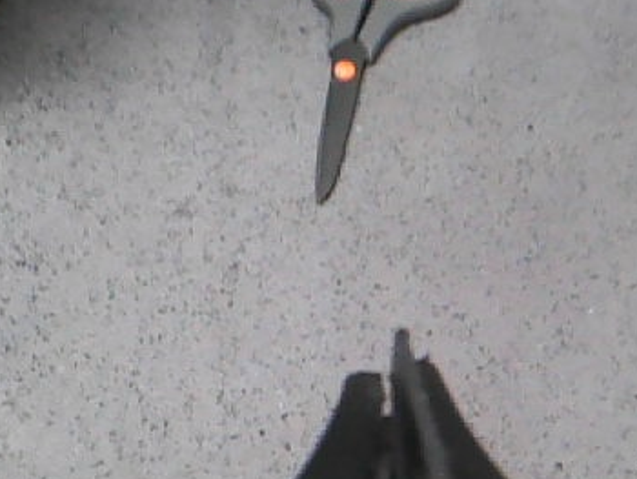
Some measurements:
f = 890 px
Distance of pixel x=228, y=244 from the lens (millimetres)? Answer: 364
Distance of pixel x=419, y=155 from the lens (millimetres)? Answer: 403
Distance of pixel x=379, y=173 from the lens (millimetres)? Answer: 394
Distance of pixel x=73, y=113 from the lens (millimetres)? Answer: 403
Distance of pixel x=170, y=73 from the lens (millimetres)? Answer: 424
